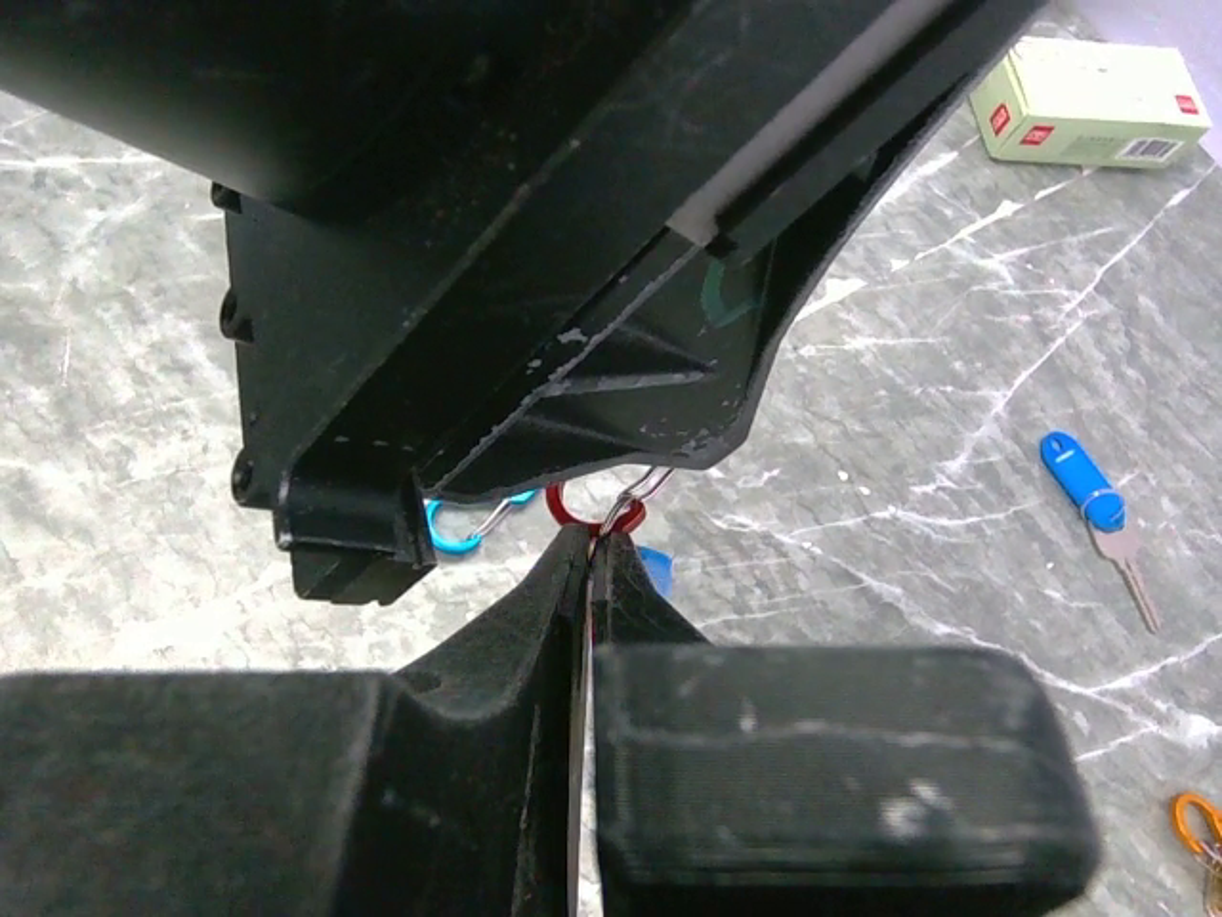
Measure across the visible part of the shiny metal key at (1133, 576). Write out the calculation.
True size ≈ 4.3 cm
Endpoints: (1111, 532), (1158, 626)
Apparent size = √((1158 - 1111)² + (626 - 532)²) = 105 px
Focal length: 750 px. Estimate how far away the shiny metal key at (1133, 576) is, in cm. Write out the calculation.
Distance from the camera = focal length · true size / apparent size = 750 · 4.3 / 105 = 30.7 cm
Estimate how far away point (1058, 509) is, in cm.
32.6
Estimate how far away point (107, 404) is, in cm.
25.3
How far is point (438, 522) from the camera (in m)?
0.26
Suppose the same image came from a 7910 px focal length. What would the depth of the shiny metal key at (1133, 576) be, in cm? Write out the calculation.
Distance from the camera = focal length · true size / apparent size = 7910 · 4.3 / 105 = 323.9 cm
